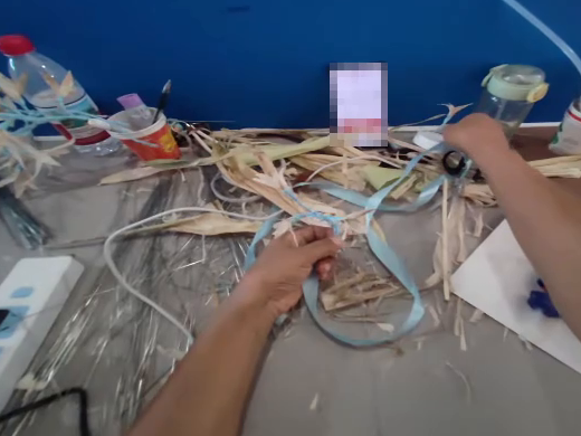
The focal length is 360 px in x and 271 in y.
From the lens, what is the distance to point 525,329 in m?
0.347

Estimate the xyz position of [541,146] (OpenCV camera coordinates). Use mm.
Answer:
(397, -146, 506)

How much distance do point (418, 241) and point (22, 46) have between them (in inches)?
20.90

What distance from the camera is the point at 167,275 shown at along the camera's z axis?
426mm

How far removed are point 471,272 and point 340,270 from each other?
14.0cm

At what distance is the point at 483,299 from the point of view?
36.7 centimetres

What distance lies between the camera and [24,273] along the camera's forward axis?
41.0 cm

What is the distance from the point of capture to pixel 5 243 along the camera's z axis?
47.8 centimetres

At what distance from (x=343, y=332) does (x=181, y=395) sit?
5.56 inches

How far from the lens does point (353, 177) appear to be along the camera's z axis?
18.82 inches

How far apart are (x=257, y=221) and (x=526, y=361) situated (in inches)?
12.10

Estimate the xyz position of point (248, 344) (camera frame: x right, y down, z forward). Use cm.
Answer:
(-3.0, 12.8, 32.2)

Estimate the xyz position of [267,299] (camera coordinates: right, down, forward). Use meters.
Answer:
(-0.017, 0.087, 0.328)

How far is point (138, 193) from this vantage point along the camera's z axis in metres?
0.505

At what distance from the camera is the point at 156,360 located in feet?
1.218

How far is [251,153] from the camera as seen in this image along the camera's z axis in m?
0.446
